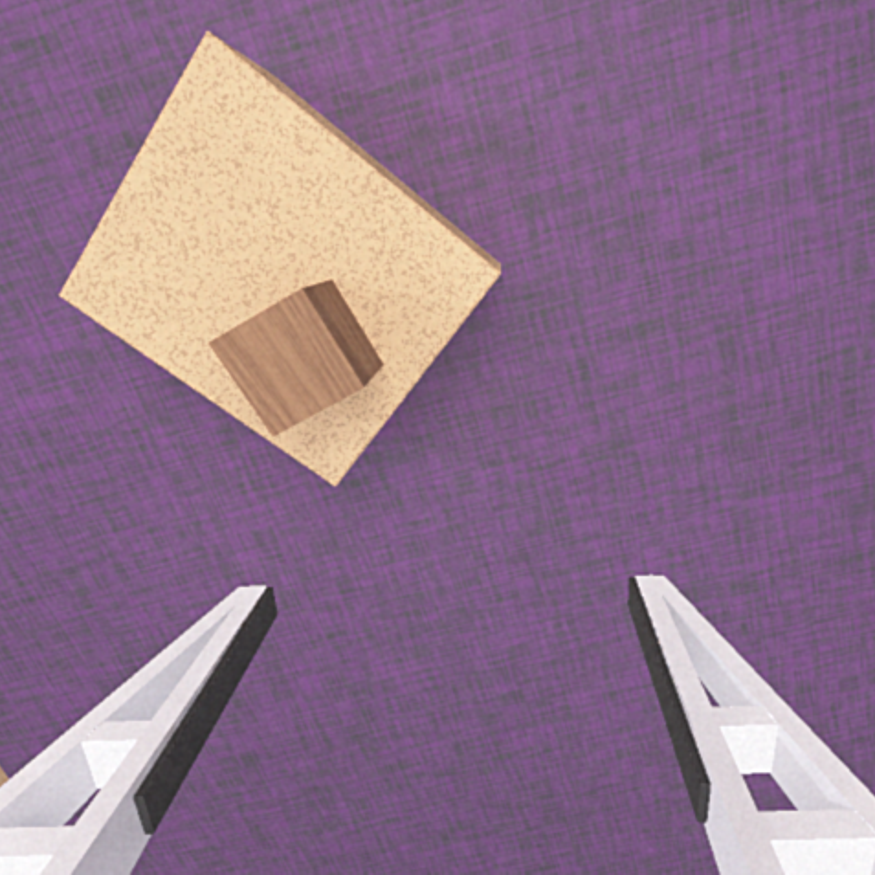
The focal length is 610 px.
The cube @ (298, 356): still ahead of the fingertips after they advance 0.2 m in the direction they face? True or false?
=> false
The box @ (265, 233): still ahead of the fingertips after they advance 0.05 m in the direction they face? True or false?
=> true
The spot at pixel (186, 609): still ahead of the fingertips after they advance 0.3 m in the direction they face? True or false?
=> false
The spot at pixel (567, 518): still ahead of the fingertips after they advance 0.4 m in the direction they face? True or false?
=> false
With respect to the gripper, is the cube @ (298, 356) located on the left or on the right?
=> left
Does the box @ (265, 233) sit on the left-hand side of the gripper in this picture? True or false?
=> true
